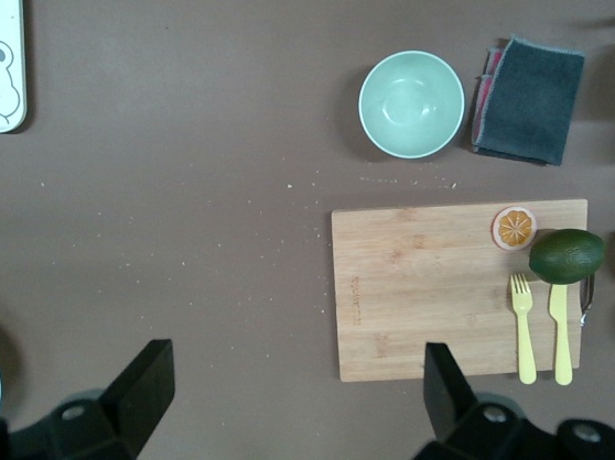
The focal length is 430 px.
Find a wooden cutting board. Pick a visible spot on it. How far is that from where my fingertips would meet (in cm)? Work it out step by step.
Where the fingertips would meet: pixel (303, 352), depth ≈ 16.4 cm
Wooden cutting board: pixel (420, 272), depth ≈ 55.2 cm
Forward = object depth - fingertip depth = 55.2 - 16.4 = 38.8 cm
Right of the fingertips ≈ 12.6 cm
Down from the fingertips ≈ 3.7 cm
Straight-line distance = √(forward² + right² + down²) = √(38.8² + 12.6² + 3.7²) = 41.0 cm
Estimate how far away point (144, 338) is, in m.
0.583
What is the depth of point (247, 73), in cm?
52.8
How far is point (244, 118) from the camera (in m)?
0.536
